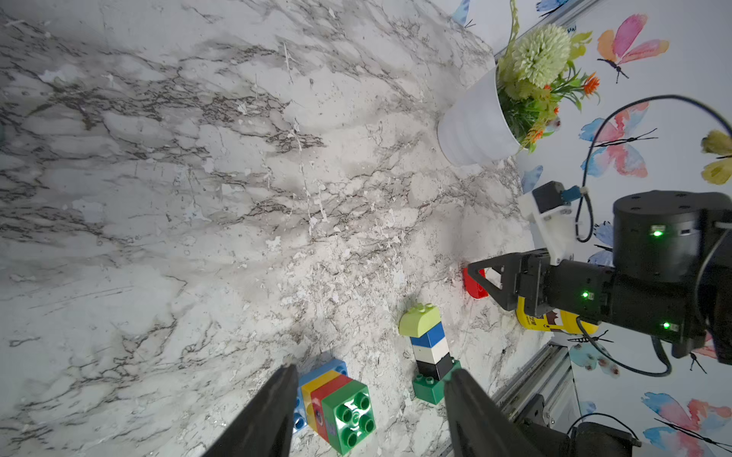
Q: Give me the direct distance from point 542,378 to point 164,34. In centimetres, please. Answer in a sentence.
A: Measured in 3D, the distance from point 542,378 to point 164,34 is 77.1 cm.
Q: Give me the direct distance from point 119,77 to point 261,237. In centimetres, please. Answer in a sentence.
A: Measured in 3D, the distance from point 119,77 to point 261,237 is 15.4 cm.
Q: Give me the direct distance from point 143,245 to point 378,286. In centimetres, please. Answer in a sentence.
A: Measured in 3D, the distance from point 143,245 to point 378,286 is 22.7 cm.
Q: Point 212,109 — depth? In centimetres, please. Answer in a sentence.
A: Point 212,109 sits 23.5 cm from the camera.
Q: Where along the depth axis is point 542,378, counting from the camera? In centimetres, please. Answer in a sentence.
A: Measured from the camera, point 542,378 is 53.9 cm away.
Q: Of point 143,245 and point 378,286, which is a longer way from the camera? Answer in a sentence.
A: In this photo, of point 143,245 and point 378,286, the more distant one is point 378,286.
